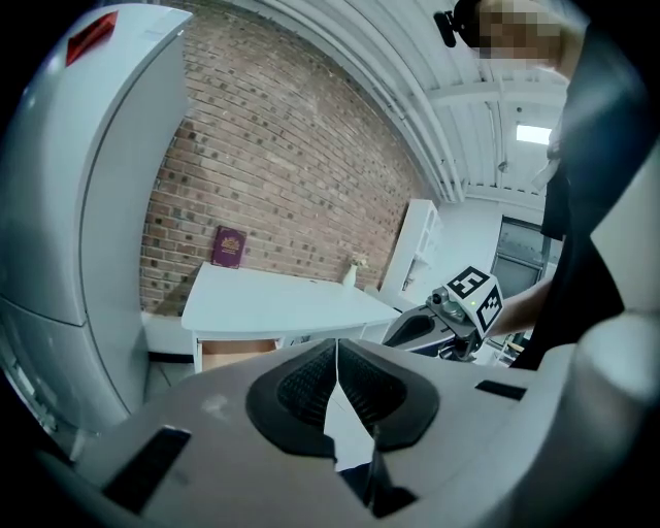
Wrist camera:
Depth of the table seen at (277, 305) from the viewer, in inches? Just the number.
24.8
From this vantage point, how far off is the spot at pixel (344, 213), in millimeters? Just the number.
1256
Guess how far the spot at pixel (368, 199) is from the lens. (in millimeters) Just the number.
1370
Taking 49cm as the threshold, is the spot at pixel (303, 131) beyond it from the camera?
Yes
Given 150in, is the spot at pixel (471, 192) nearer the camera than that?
Yes
